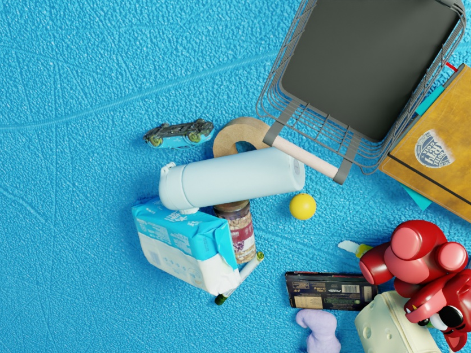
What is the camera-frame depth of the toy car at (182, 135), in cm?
74.8
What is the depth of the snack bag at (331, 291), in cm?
86.1
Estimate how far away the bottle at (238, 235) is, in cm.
80.7
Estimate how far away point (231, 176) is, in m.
0.690
